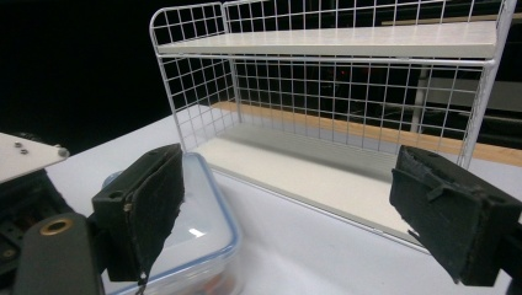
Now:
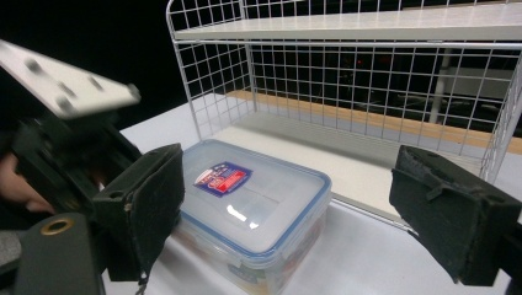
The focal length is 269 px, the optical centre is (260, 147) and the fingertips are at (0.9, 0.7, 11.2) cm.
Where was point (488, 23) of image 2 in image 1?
[452, 42]
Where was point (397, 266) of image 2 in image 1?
[377, 272]
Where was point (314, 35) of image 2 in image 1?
[295, 50]
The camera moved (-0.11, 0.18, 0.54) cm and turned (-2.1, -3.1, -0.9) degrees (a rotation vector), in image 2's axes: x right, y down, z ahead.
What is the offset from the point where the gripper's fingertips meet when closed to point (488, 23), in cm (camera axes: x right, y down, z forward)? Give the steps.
Same point in image 1: (452, 42)
Lens distortion: small
With the camera's turn undone = (452, 42) rotated by (2.1, 3.1, 0.9) degrees = (480, 29)
Parallax in x = 480 - 488 = -8 px, too small to triangulate
Depth by eye ≈ 19.5 cm
Right of the camera ≈ 16.7 cm
Down from the camera ≈ -9.0 cm
Offset = (right, down, depth) - fingertips = (16.7, -9.0, 19.5) - (0.9, 0.7, 11.2) = (15.8, -9.7, 8.3) cm
Would closing now pinch that exact spot? no
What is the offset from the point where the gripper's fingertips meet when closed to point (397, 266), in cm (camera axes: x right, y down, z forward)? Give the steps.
Same point in image 1: (377, 272)
Lens distortion: small
With the camera's turn undone = (377, 272) rotated by (2.1, 3.1, 0.9) degrees = (391, 265)
Parallax in x = 391 - 397 = -6 px, too small to triangulate
Depth by eye ≈ 24.9 cm
Right of the camera ≈ 12.8 cm
Down from the camera ≈ 11.2 cm
Offset = (right, down, depth) - fingertips = (12.8, 11.2, 24.9) - (0.9, 0.7, 11.2) = (11.9, 10.5, 13.7) cm
Would closing now pinch that exact spot? no
